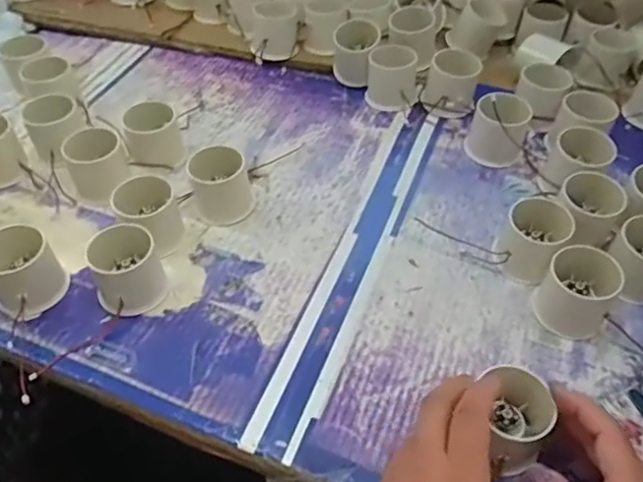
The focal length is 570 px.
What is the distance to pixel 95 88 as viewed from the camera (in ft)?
2.125

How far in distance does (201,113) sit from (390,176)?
225 mm

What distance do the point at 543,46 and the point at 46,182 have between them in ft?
1.735

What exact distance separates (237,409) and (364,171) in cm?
26.4

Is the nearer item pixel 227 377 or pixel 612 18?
pixel 227 377

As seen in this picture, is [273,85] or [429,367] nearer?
[429,367]

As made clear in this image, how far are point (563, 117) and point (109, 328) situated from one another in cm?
45.7

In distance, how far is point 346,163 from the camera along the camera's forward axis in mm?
564

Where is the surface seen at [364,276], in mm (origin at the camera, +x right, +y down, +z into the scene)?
(36, 30, 475)

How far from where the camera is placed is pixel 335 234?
20.01 inches

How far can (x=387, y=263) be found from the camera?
0.486 metres

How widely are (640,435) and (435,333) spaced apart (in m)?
0.153

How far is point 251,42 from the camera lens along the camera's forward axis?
0.684 meters

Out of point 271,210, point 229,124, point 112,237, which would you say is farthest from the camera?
point 229,124

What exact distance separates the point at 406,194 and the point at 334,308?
14.7 cm

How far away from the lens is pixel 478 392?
0.325 metres

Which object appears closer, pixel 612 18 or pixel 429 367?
pixel 429 367

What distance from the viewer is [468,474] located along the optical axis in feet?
0.959

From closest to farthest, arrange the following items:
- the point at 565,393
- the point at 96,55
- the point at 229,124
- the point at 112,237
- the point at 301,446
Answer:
the point at 565,393 < the point at 301,446 < the point at 112,237 < the point at 229,124 < the point at 96,55

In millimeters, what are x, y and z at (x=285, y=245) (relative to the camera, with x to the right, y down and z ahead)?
(-32, 4, 499)

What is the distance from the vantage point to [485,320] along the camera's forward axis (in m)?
0.450

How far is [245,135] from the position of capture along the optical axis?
601mm

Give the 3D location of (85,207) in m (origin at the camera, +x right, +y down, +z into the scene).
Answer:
(-0.220, -0.032, 0.530)
